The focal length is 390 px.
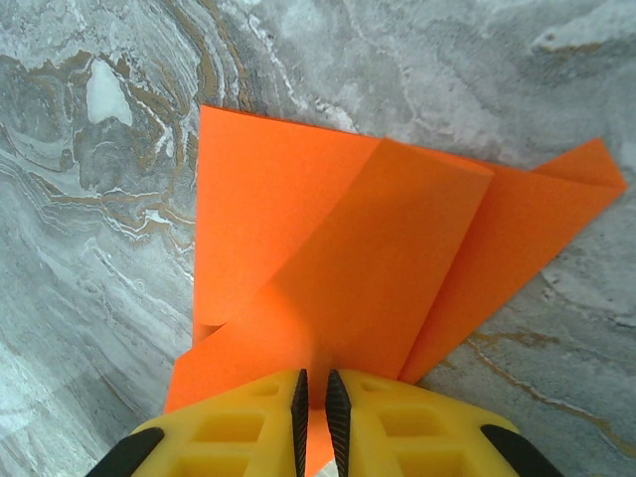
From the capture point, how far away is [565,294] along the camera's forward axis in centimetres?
6.3

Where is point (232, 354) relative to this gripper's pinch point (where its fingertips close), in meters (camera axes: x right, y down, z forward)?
(-0.025, -0.004, 0.011)

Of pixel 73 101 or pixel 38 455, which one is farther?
pixel 38 455

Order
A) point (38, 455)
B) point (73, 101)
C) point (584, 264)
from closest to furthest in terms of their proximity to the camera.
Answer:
1. point (584, 264)
2. point (73, 101)
3. point (38, 455)

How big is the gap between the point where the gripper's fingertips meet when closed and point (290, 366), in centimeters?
0.9

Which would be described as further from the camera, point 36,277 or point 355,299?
point 36,277

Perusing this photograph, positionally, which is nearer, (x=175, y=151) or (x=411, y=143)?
(x=411, y=143)

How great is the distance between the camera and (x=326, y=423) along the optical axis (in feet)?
0.31

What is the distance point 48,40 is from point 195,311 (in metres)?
0.10

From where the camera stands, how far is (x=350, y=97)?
7.4 cm

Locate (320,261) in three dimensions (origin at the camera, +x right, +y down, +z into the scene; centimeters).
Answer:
(0.0, 0.5, 8.4)

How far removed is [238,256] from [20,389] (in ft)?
0.66

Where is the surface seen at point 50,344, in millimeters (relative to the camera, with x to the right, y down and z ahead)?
(-124, 48, 176)

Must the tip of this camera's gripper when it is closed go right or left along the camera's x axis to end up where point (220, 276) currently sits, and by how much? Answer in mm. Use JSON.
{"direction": "left", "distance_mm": 27}

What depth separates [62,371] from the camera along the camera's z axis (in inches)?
6.96

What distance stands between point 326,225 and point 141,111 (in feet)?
0.21

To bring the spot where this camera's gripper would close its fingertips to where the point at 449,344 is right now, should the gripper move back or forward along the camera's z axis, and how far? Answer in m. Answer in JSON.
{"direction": "back", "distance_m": 0.018}

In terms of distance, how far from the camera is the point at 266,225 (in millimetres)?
90

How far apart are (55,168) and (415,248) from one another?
130 millimetres

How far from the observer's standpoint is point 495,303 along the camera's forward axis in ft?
0.22

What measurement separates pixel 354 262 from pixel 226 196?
0.04 m

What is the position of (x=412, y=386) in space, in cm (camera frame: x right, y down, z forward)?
(1.9, 3.0, 7.8)

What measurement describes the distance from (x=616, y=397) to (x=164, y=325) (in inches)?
4.59

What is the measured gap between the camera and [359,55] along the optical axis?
0.07 metres

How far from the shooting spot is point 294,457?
7.4cm

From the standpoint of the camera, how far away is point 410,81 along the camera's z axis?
67mm

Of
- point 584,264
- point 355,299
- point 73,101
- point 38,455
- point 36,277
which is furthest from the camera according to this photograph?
point 38,455
